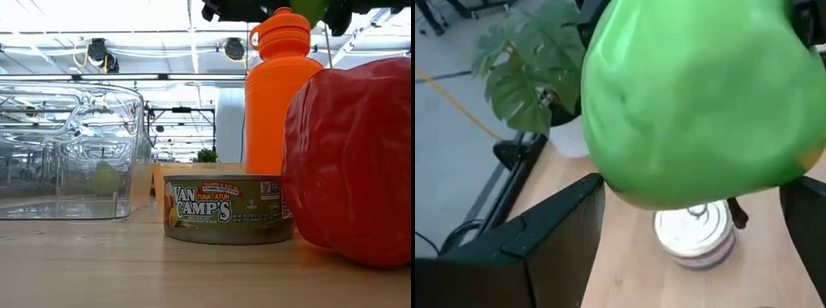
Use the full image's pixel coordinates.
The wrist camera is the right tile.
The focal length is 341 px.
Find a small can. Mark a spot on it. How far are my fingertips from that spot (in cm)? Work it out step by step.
Where the fingertips would meet: at (691, 182), depth ≈ 11.0 cm
Small can: at (694, 236), depth ≈ 32.9 cm
Forward = object depth - fingertip depth = 32.9 - 11.0 = 21.9 cm
Right of the fingertips ≈ 2.3 cm
Down from the fingertips ≈ 9.1 cm
Distance = √(forward² + right² + down²) = √(21.9² + 2.3² + 9.1²) = 23.8 cm
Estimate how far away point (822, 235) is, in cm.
8.3
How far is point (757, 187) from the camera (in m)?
0.09
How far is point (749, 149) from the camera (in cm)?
8.0
